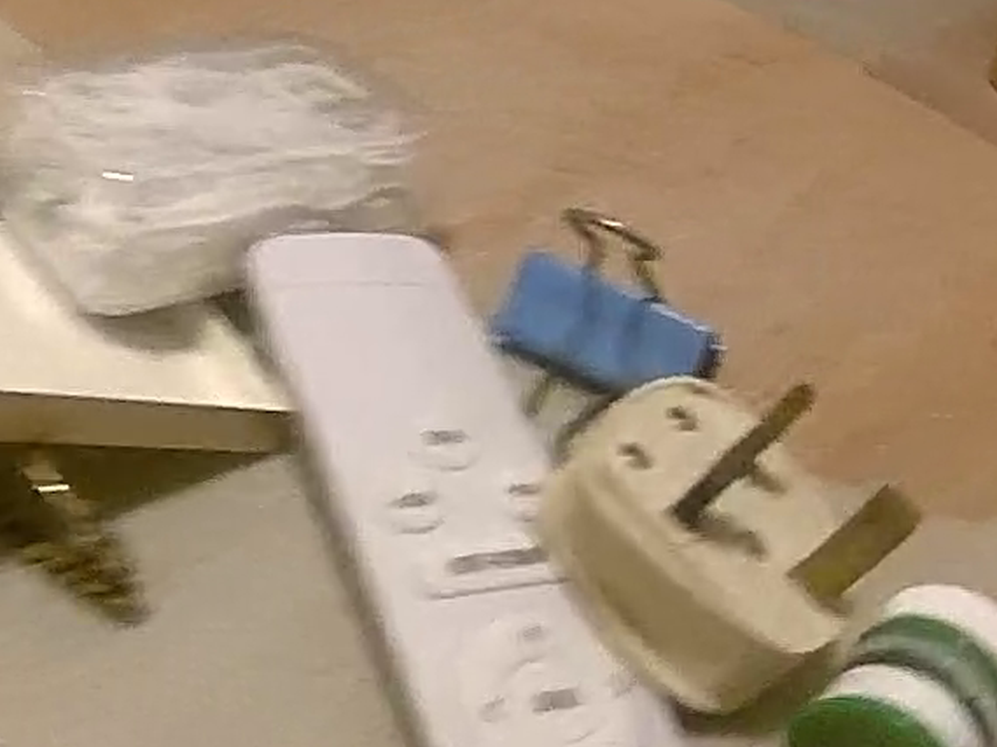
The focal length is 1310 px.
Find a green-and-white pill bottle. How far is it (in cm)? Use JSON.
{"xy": [913, 704], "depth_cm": 17.2}
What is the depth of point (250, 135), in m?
0.25
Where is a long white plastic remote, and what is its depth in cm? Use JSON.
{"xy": [502, 613], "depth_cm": 19.3}
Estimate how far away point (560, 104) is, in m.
0.33
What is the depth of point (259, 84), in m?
0.27
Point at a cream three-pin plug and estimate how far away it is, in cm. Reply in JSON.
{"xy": [711, 543], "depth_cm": 19.1}
